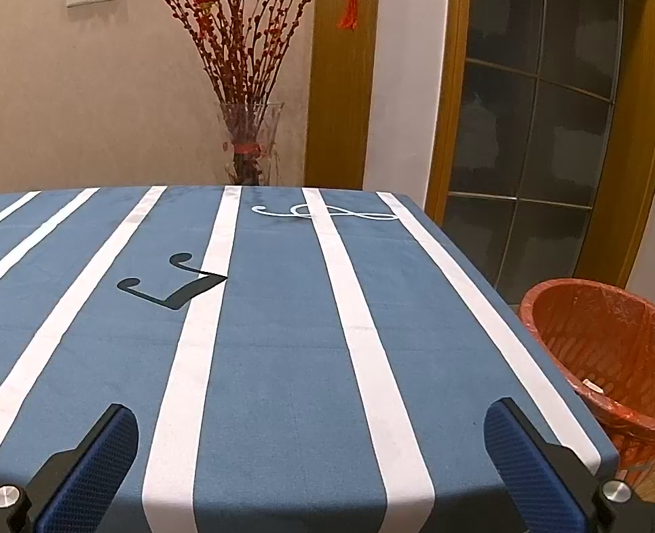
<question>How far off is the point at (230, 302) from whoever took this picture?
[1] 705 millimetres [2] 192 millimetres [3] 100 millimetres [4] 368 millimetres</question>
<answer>4</answer>
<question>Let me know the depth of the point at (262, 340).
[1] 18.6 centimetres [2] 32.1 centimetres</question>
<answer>2</answer>
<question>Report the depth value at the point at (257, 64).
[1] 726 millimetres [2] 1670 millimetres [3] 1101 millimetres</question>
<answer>1</answer>
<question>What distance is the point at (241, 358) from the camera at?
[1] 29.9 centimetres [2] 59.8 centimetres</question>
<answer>1</answer>
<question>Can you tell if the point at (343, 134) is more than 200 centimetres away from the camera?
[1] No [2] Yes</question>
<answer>1</answer>
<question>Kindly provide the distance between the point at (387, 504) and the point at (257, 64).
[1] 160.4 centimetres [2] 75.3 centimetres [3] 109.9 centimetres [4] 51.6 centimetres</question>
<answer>2</answer>
